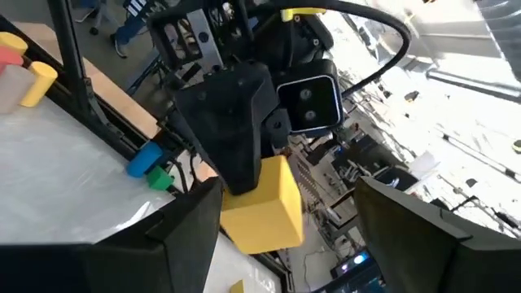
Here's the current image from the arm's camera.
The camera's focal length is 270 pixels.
Operator: Starting at the blue cylinder at (151, 153) in the picture, which direction, left or right, leads horizontally to the yellow block at (45, 74)?
Robot: left
Operator: Is the x-value of the yellow block at (45, 74) larger than that of the blue cylinder at (151, 153) in the image?
Robot: no
